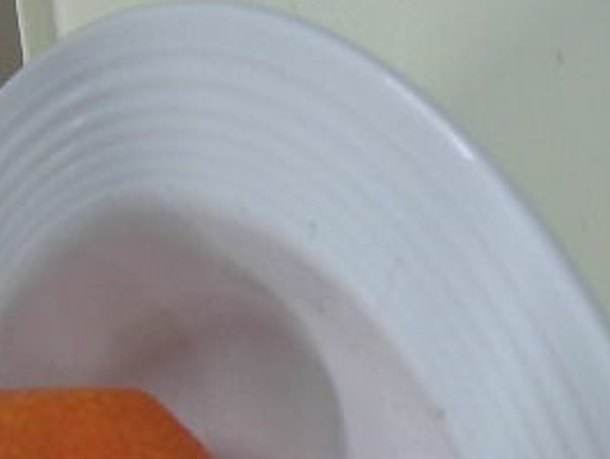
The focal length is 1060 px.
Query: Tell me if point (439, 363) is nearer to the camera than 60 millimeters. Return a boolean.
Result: false
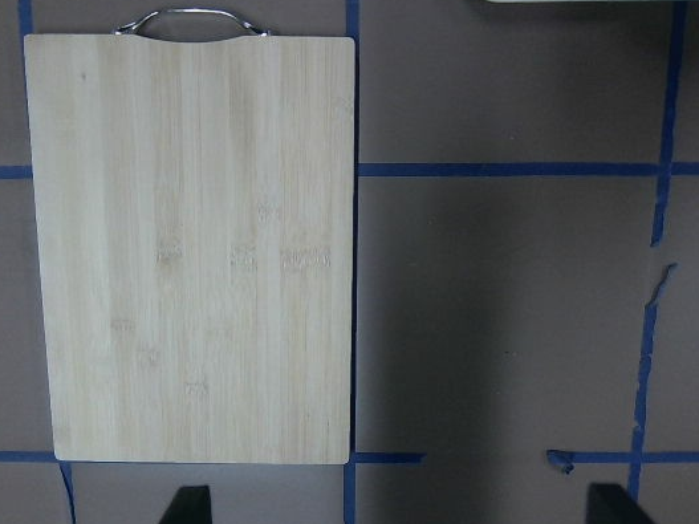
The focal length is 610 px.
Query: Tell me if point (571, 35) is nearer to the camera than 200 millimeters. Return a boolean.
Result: false
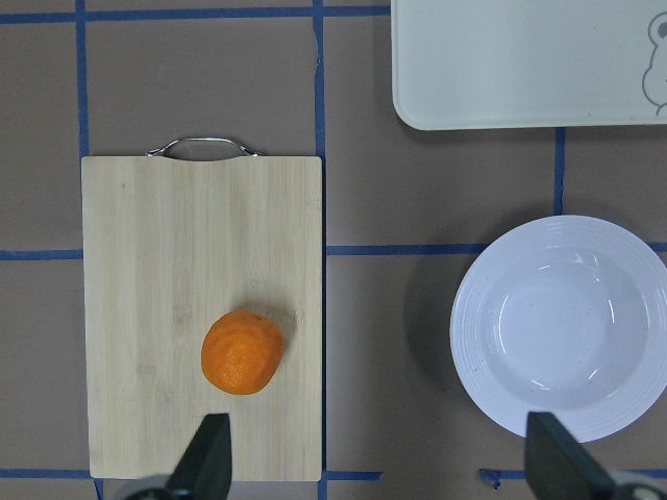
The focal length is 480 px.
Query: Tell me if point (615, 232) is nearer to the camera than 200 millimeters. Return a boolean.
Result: false
